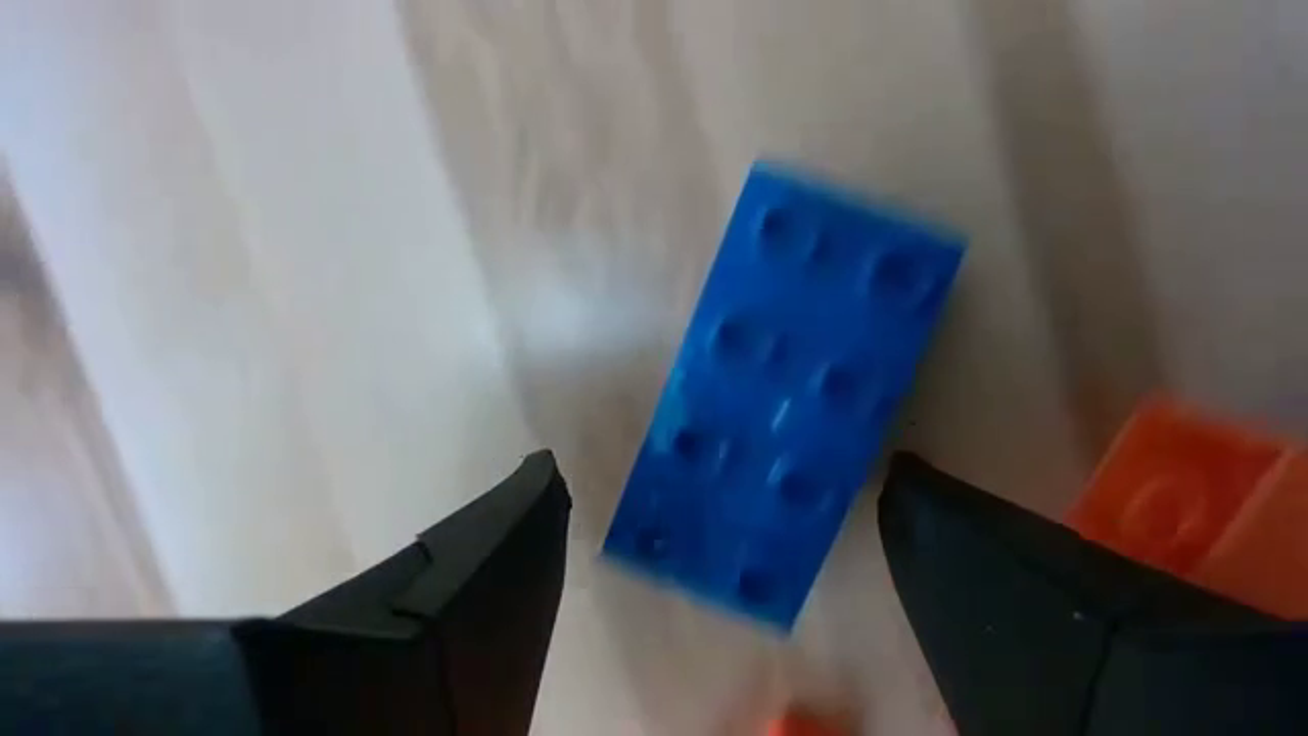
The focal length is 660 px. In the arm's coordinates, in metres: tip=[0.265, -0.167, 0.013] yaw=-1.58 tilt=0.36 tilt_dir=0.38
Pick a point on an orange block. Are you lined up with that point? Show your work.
Orange block: pixel (1196, 501)
Where the gripper would land: (721, 488)
Error right in the image ~ 0.064 m
Error up in the image ~ 0.003 m
Image right, in the arm's axes = (cos(yaw), sin(yaw)) = (cos(-1.58), sin(-1.58)) = (-0.009, -1.000)
Image up, in the arm's axes = (-sin(yaw), cos(yaw)) = (1.000, -0.009)
Move = error right * image right + error up * image up = 0.064 * (-0.009, -1.000) + 0.003 * (1.000, -0.009) = (0.002, -0.064) m
New position = tip + move = (0.265, -0.167) + (0.002, -0.064) = (0.267, -0.231) m
Distance to move = sqrt(0.002**2 + (-0.064)**2) = 0.064 m
Lined up (within 0.02 m)? 0.064 >= 0.02, so no
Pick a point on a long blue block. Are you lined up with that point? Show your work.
Long blue block: pixel (787, 395)
Where the gripper would land: (721, 488)
Error right in the image ~ 0.010 m
Error up in the image ~ 0.016 m
Image right, in the arm's axes = (cos(yaw), sin(yaw)) = (cos(-1.58), sin(-1.58)) = (-0.009, -1.000)
Image up, in the arm's axes = (-sin(yaw), cos(yaw)) = (1.000, -0.009)
Move = error right * image right + error up * image up = 0.010 * (-0.009, -1.000) + 0.016 * (1.000, -0.009) = (0.016, -0.010) m
New position = tip + move = (0.265, -0.167) + (0.016, -0.010) = (0.281, -0.177) m
Distance to move = sqrt(0.016**2 + (-0.010)**2) = 0.019 m
Lined up (within 0.02 m)? 0.019 < 0.02, so yes
